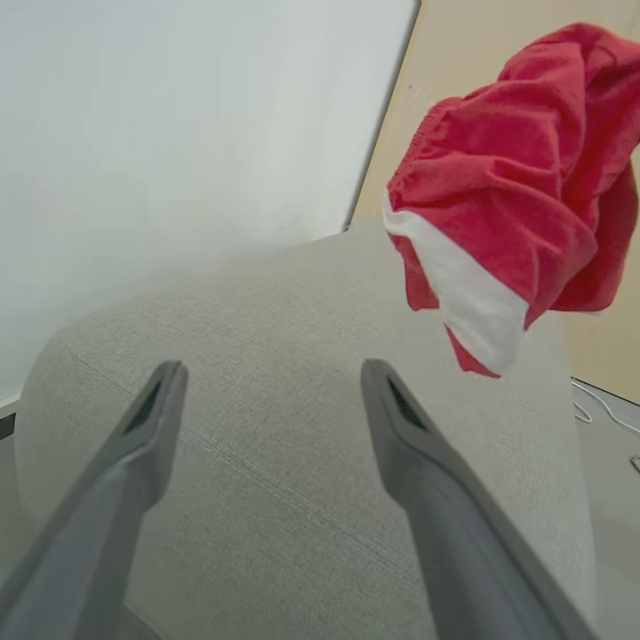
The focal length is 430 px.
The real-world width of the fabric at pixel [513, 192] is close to 13.8 cm.
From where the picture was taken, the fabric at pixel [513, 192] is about 20.3 cm away.
